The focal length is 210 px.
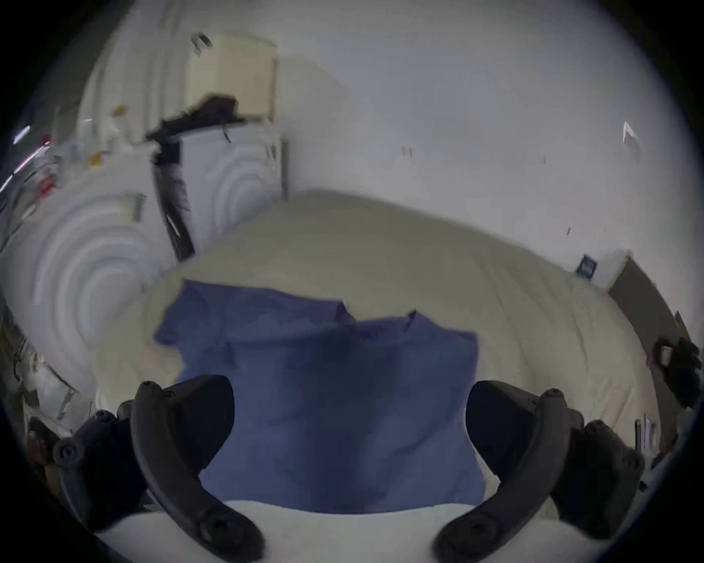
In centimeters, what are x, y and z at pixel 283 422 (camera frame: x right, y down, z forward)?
(-8.9, 18.1, 21.9)

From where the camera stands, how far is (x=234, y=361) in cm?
27.5

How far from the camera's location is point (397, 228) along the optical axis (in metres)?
0.693

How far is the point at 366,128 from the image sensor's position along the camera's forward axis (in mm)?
787

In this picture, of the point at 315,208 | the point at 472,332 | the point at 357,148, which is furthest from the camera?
the point at 357,148

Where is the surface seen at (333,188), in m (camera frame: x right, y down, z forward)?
(-0.100, -0.492, 1.023)

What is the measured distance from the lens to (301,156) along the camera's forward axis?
0.957m

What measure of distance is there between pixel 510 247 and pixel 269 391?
3.369 feet

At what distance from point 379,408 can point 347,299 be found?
0.213 m

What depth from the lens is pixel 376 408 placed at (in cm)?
25.4

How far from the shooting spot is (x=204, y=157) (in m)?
0.468

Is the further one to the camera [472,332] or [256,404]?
[472,332]

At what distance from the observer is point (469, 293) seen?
18.16 inches

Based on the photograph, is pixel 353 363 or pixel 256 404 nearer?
pixel 256 404

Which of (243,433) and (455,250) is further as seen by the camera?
(455,250)

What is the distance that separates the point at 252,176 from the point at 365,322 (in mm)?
769

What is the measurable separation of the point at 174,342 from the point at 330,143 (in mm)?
1020

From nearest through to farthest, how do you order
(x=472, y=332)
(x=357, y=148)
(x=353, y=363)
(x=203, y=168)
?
(x=353, y=363) → (x=472, y=332) → (x=203, y=168) → (x=357, y=148)

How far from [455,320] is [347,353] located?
0.772 feet

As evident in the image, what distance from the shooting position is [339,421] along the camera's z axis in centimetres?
23.6

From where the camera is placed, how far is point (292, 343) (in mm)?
317

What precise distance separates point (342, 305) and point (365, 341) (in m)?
0.090

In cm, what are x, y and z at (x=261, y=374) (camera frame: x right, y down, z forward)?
(-13.4, 13.6, 26.9)
